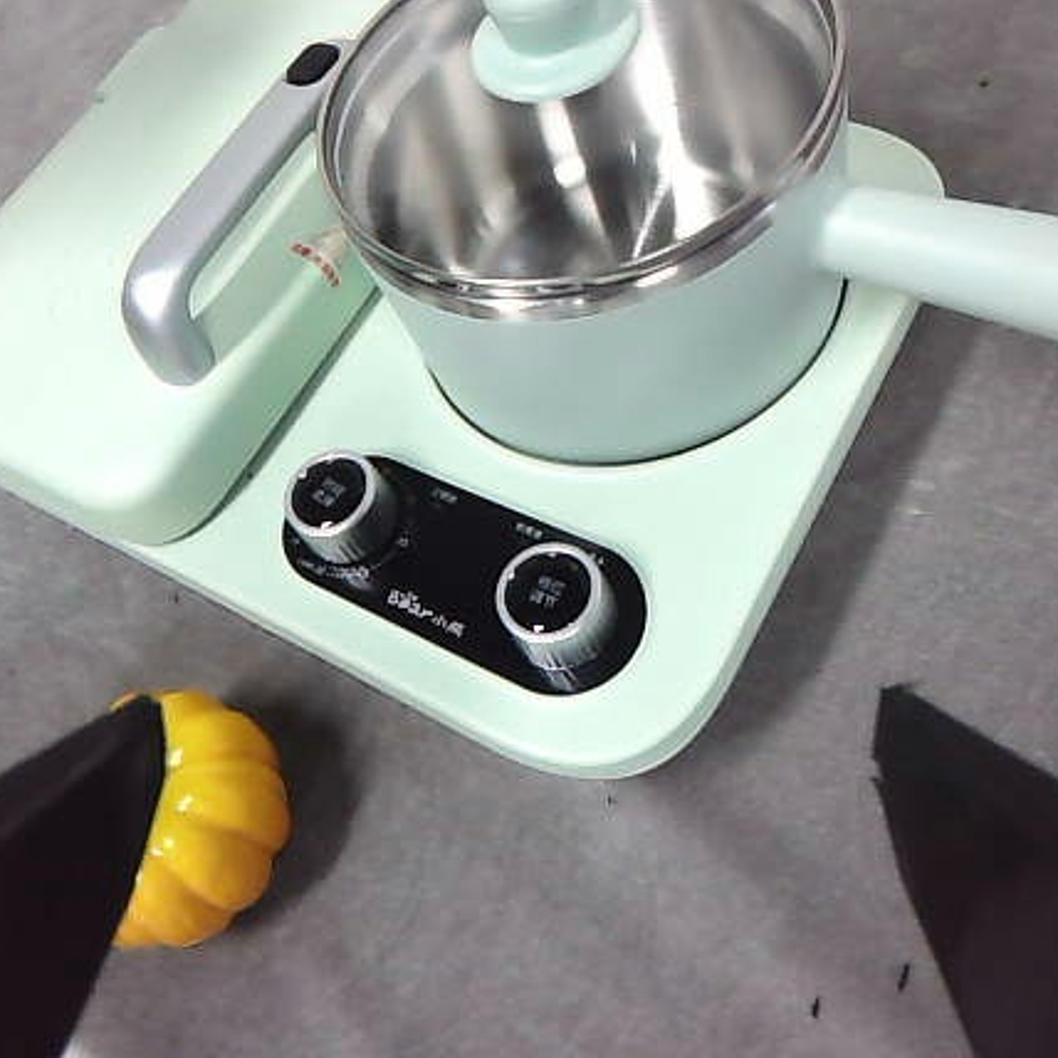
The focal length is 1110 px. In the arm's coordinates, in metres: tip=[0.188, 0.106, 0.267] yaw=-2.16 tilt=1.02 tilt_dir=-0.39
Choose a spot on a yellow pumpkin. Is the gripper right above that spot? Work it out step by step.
Yellow pumpkin: at (221, 816)
Spot straight below the gripper: (783, 1056)
Offset right in the image ≈ -0.158 m
Offset up in the image ≈ 0.062 m
Image right, in the arm's axes = (cos(yaw), sin(yaw)) = (cos(-2.16), sin(-2.16)) = (-0.556, -0.831)
Image up, in the arm's axes = (-sin(yaw), cos(yaw)) = (0.831, -0.556)
Move = offset right × image right + offset up × image up = -0.158 × (-0.556, -0.831) + 0.062 × (0.831, -0.556) = (0.139, 0.097) m
Target = tip + move = (0.188, 0.106) + (0.139, 0.097) = (0.327, 0.203) m
Length of the move = √(0.139² + 0.097²) = 0.169 m
Lined up (within 0.02 m)? 0.169 ≥ 0.02, so no
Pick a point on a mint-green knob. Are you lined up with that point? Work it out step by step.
Mint-green knob: at (562, 25)
Spot straight below the gripper: (783, 1056)
Offset right in the image ≈ -0.010 m
Offset up in the image ≈ 0.222 m
Image right, in the arm's axes = (cos(yaw), sin(yaw)) = (cos(-2.16), sin(-2.16)) = (-0.556, -0.831)
Image up, in the arm's axes = (-sin(yaw), cos(yaw)) = (0.831, -0.556)
Move = offset right × image right + offset up × image up = -0.010 × (-0.556, -0.831) + 0.222 × (0.831, -0.556) = (0.190, -0.115) m
Target = tip + move = (0.188, 0.106) + (0.190, -0.115) = (0.378, -0.009) m
Length of the move = √(0.190² + (-0.115)²) = 0.222 m
Lined up (within 0.02 m)? 0.222 ≥ 0.02, so no
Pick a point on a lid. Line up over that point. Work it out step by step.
Lid: at (579, 112)
Spot straight below the gripper: (783, 1056)
Offset right in the image ≈ -0.011 m
Offset up in the image ≈ 0.212 m
Image right, in the arm's axes = (cos(yaw), sin(yaw)) = (cos(-2.16), sin(-2.16)) = (-0.556, -0.831)
Image up, in the arm's axes = (-sin(yaw), cos(yaw)) = (0.831, -0.556)
Move = offset right × image right + offset up × image up = -0.011 × (-0.556, -0.831) + 0.212 × (0.831, -0.556) = (0.182, -0.109) m
Target = tip + move = (0.188, 0.106) + (0.182, -0.109) = (0.370, -0.003) m
Length of the move = √(0.182² + (-0.109)²) = 0.212 m
Lined up to begin with (within 0.02 m)? 0.212 ≥ 0.02, so no
